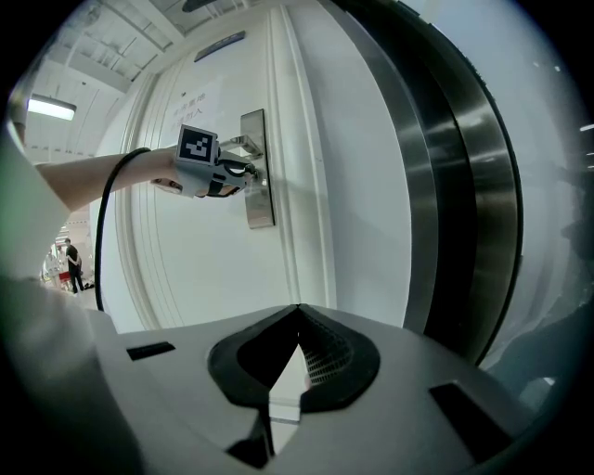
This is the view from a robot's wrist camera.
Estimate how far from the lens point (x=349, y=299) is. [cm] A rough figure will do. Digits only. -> 29
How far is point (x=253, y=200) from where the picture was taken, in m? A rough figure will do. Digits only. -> 0.33
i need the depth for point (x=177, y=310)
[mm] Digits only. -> 448
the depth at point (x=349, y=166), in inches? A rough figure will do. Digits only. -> 10
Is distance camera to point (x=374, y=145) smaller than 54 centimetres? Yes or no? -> Yes.
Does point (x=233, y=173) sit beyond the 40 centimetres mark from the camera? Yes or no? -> No.
